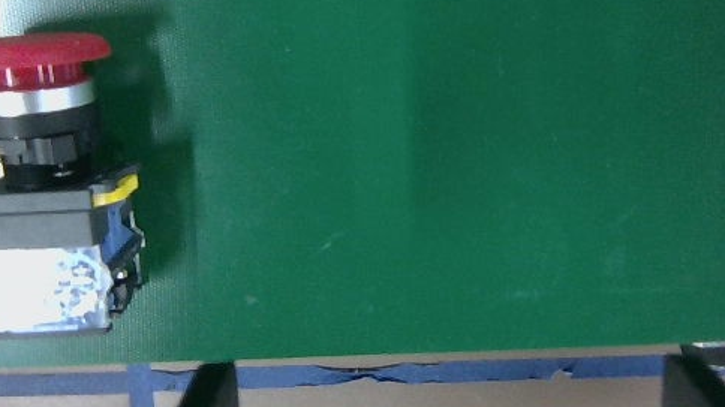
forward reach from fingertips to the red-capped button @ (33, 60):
0.025m
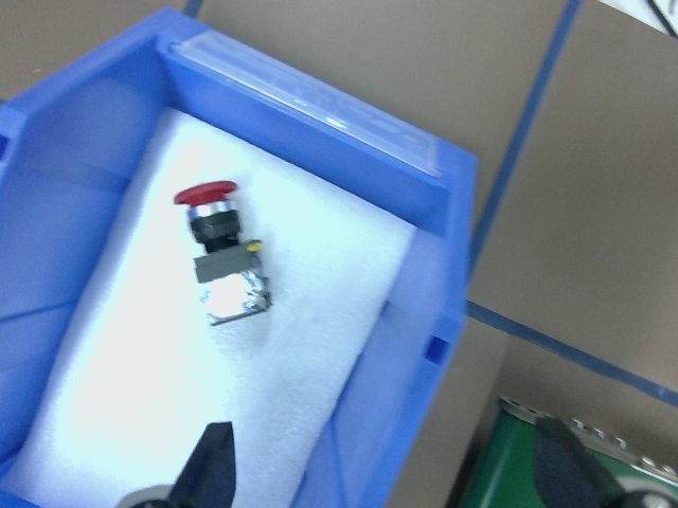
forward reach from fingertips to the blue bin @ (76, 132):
0.079m
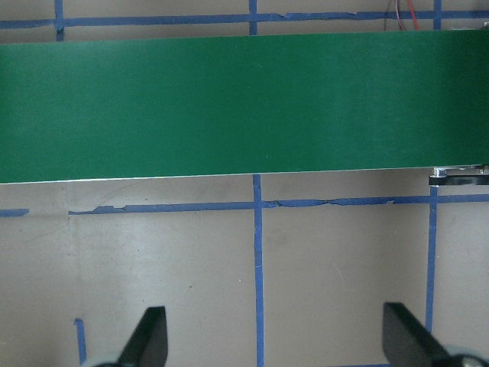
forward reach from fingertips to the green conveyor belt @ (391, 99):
0.252m
